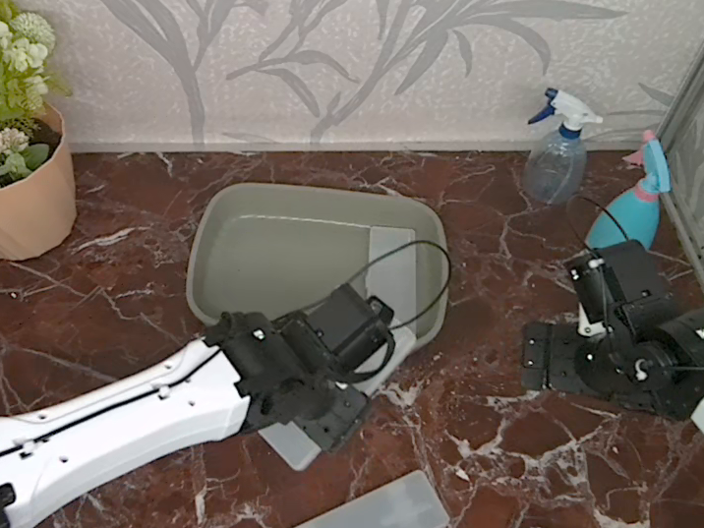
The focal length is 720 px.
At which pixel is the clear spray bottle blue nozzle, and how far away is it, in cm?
(556, 167), 116.7 cm
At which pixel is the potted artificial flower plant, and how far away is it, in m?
(1, 158), 0.958 m
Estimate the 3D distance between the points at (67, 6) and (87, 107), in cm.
19.5
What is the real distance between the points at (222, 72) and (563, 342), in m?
0.686
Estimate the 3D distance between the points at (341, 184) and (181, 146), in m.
0.296
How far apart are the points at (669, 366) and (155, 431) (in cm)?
37.2
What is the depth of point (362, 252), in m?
1.077
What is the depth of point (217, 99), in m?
1.203
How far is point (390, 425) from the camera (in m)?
0.925
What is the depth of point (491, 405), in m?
0.941
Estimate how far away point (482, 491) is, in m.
0.872
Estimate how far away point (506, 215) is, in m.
1.151
